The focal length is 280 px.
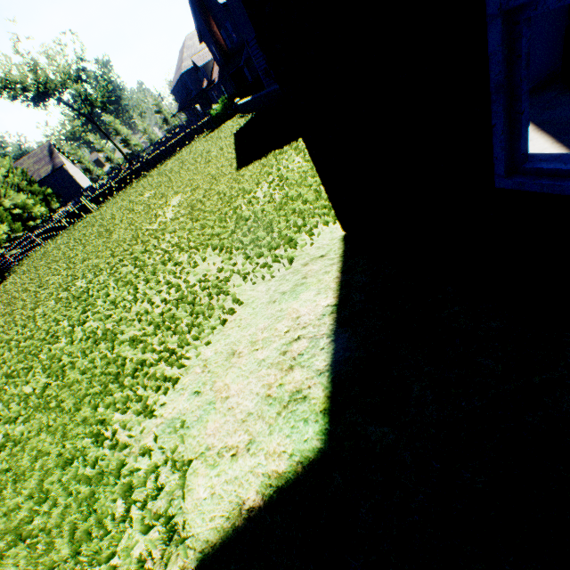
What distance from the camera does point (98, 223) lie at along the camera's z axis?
16.2 metres

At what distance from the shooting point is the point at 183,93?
54875mm

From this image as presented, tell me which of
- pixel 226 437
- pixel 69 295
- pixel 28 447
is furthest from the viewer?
pixel 69 295

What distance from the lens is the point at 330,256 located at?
3605 millimetres

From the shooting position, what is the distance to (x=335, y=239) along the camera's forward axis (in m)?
3.83

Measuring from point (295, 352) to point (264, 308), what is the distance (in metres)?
0.85

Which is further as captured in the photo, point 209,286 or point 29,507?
point 209,286

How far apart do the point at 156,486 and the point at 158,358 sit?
1547mm

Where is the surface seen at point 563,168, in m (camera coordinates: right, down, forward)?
(1.32, -0.55, 1.35)

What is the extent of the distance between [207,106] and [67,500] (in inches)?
2347

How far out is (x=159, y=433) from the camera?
2750 mm

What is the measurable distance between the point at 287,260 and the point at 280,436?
7.29 feet

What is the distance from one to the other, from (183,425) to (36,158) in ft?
229

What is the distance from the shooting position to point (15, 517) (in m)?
2.79

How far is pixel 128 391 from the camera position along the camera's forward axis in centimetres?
348

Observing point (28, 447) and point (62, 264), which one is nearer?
point (28, 447)

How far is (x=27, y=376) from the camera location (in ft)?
16.9

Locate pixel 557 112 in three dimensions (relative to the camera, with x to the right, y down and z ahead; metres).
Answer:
(3.34, -2.11, 3.50)

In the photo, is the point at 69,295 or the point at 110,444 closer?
the point at 110,444

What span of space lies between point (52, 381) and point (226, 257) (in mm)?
3519

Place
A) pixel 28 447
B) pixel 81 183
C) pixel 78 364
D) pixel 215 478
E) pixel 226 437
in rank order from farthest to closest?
pixel 81 183 → pixel 78 364 → pixel 28 447 → pixel 226 437 → pixel 215 478

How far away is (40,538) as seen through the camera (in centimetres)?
252

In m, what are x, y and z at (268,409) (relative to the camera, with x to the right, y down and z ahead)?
(-0.14, 1.03, 2.36)
